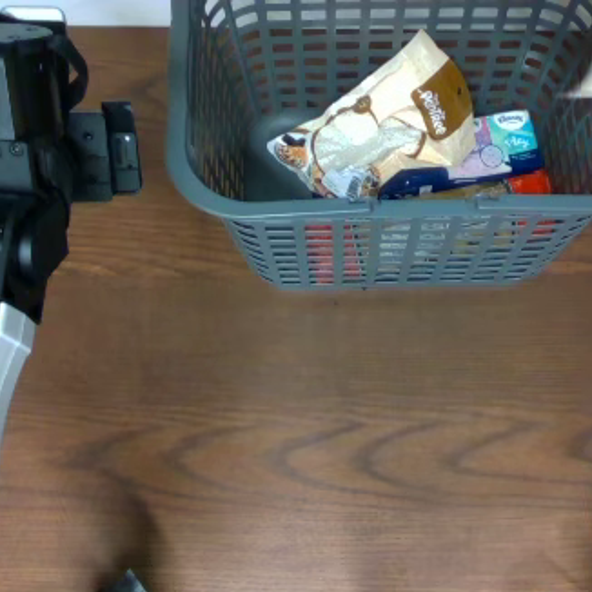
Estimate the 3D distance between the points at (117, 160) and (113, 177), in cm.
1.3
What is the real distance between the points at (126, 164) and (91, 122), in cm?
4.7
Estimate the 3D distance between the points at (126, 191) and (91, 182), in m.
0.034
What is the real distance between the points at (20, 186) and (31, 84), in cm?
5.6
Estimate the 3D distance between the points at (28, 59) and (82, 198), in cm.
15.9
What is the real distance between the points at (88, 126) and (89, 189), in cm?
4.6
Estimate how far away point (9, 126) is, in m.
0.445
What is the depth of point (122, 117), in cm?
60.5
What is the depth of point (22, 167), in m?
0.456
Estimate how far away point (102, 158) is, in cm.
59.0
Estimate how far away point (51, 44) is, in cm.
46.6
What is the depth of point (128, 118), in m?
0.607
